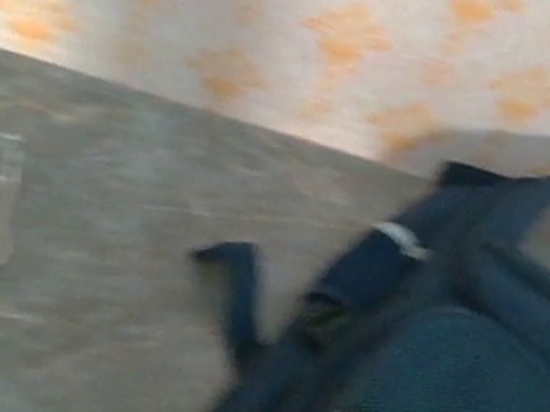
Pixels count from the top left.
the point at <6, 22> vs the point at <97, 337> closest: The point at <97, 337>.
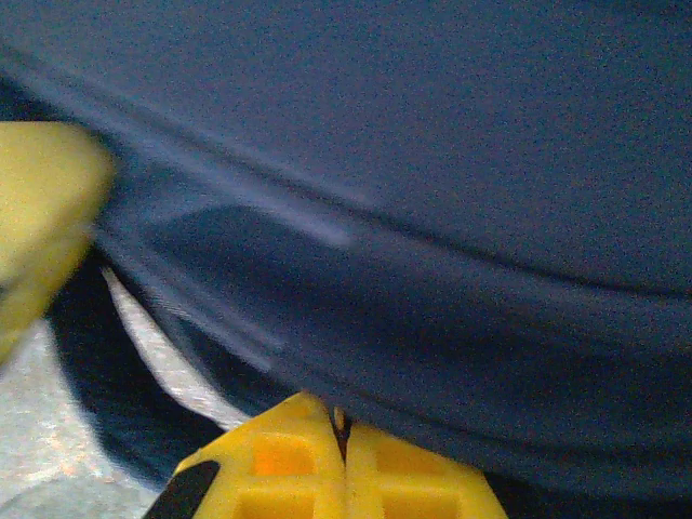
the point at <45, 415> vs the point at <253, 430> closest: The point at <253, 430>.
